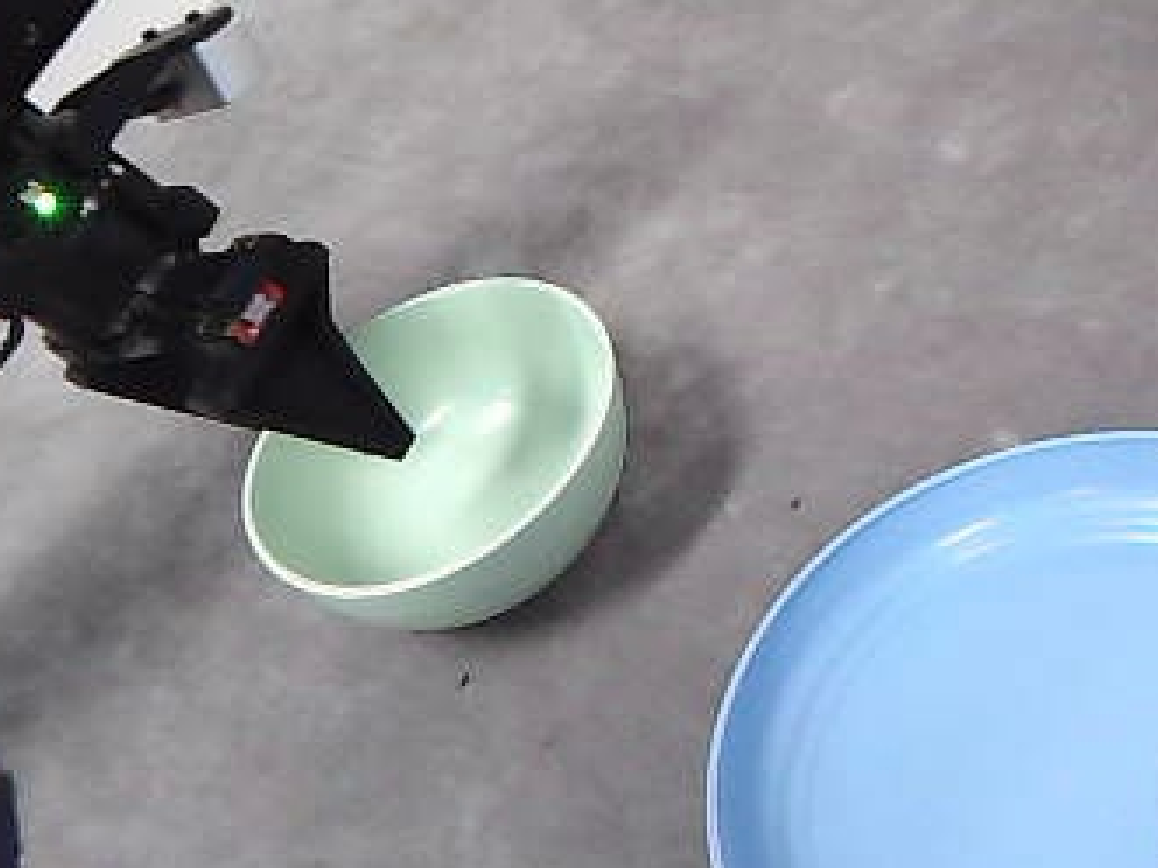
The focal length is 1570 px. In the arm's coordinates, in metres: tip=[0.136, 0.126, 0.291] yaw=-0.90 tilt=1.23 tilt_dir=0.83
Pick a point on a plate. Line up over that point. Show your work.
Plate: at (1135, 789)
Spot straight below the gripper: below the image
Offset right in the image ~ 0.030 m
Offset up in the image ~ 0.160 m
Image right, in the arm's axes = (cos(yaw), sin(yaw)) = (cos(-0.90), sin(-0.90)) = (0.622, -0.783)
Image up, in the arm's axes = (-sin(yaw), cos(yaw)) = (0.783, 0.622)
Move = offset right * image right + offset up * image up = 0.030 * (0.622, -0.783) + 0.160 * (0.783, 0.622) = (0.144, 0.076) m
New position = tip + move = (0.136, 0.126) + (0.144, 0.076) = (0.280, 0.202) m
Length of the move = sqrt(0.144**2 + 0.076**2) = 0.163 m
Lined up already (within 0.02 m)? 0.163 >= 0.02, so no
